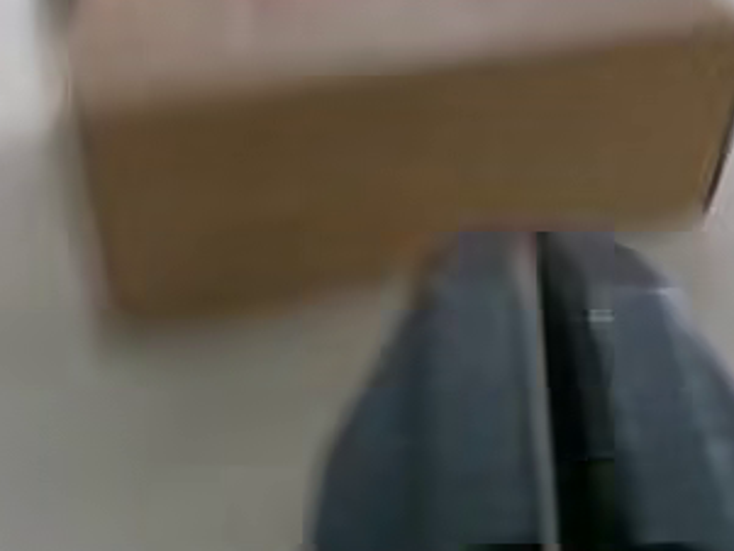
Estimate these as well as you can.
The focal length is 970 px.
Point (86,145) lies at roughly 0.18 m from the camera.
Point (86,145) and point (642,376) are 0.13 m apart.
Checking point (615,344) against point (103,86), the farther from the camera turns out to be point (103,86).
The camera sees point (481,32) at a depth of 0.19 m.
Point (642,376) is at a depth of 0.07 m.
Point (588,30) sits 0.19 m from the camera.
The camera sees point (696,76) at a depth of 0.20 m.
